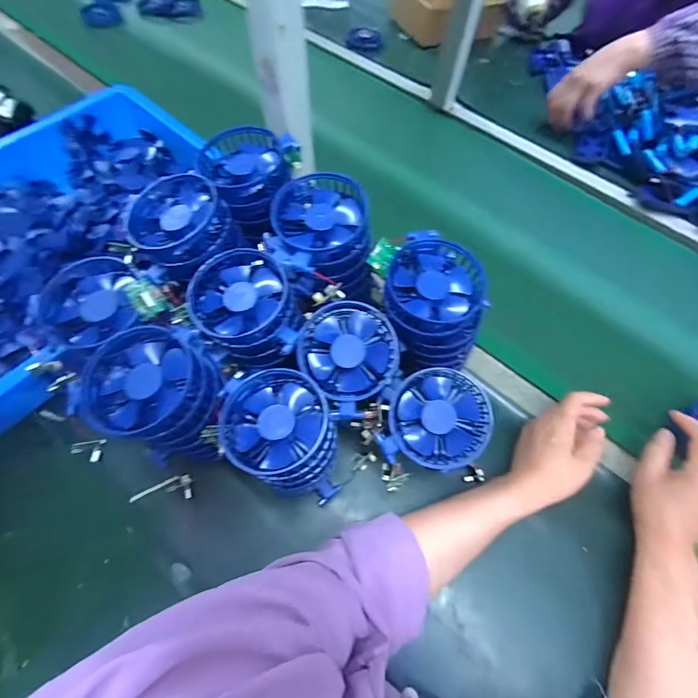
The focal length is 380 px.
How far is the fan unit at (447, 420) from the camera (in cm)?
36.3
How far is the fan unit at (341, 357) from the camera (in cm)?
35.6
